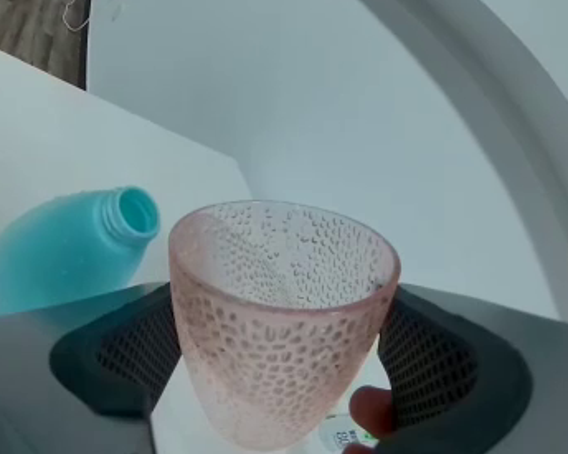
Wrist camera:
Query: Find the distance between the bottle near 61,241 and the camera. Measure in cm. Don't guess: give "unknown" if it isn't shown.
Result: 9.6 centimeters.
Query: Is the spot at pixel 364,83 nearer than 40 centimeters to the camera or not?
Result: nope
